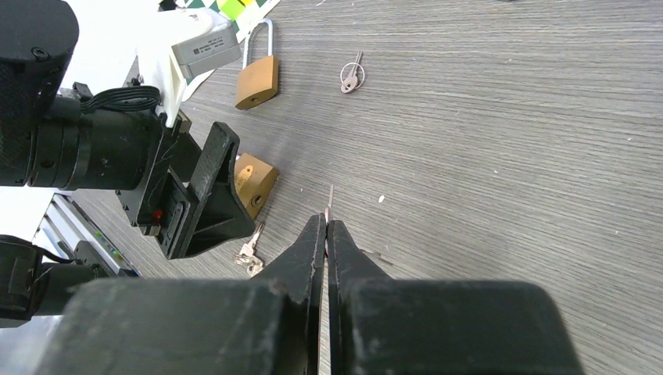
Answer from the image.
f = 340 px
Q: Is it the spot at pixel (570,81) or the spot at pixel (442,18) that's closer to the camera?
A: The spot at pixel (570,81) is nearer.
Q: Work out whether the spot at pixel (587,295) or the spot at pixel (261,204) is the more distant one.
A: The spot at pixel (261,204) is further away.
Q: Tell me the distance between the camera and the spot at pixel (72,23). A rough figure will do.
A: 148mm from the camera.
